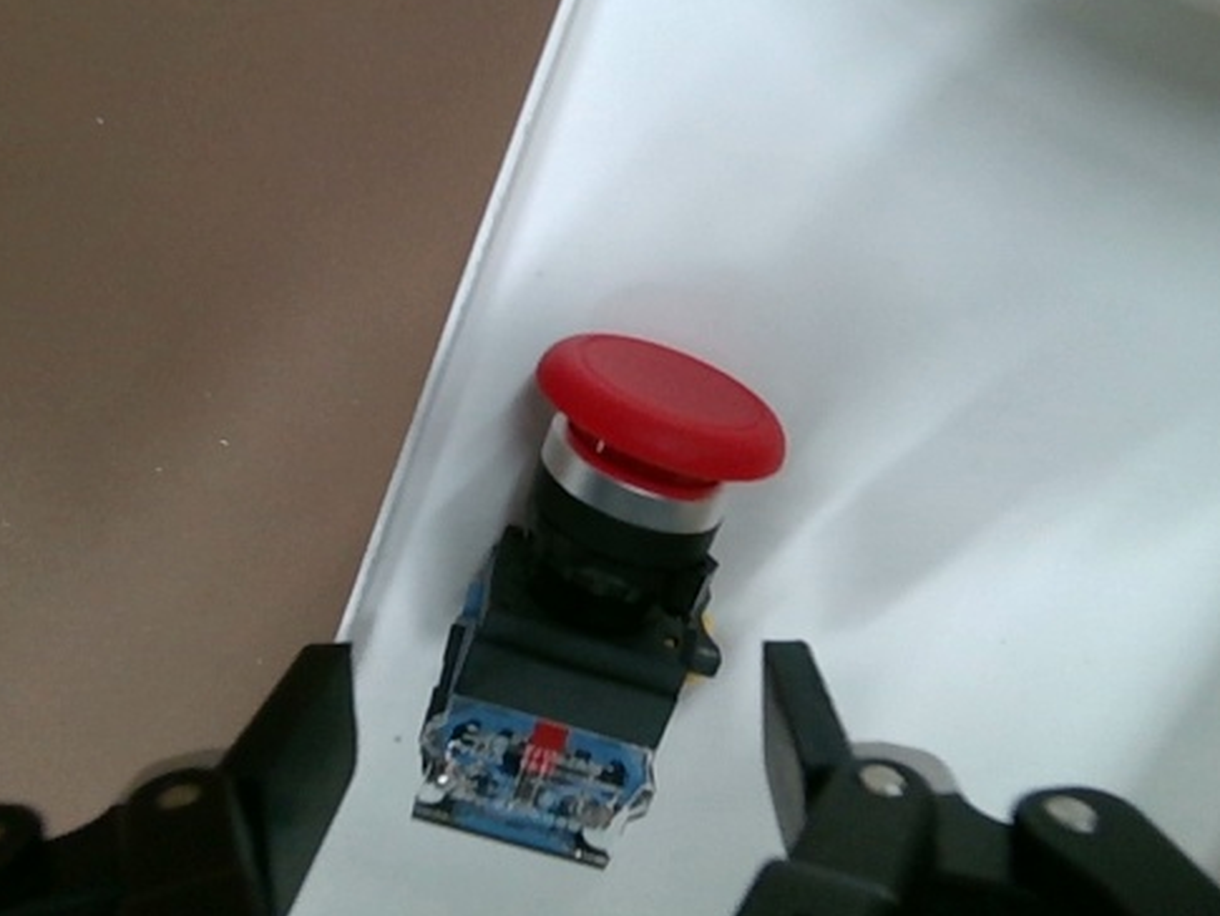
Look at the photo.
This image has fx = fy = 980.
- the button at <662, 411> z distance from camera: 140 millimeters.
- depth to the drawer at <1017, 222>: 158 millimeters.
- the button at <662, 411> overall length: 37 millimeters.
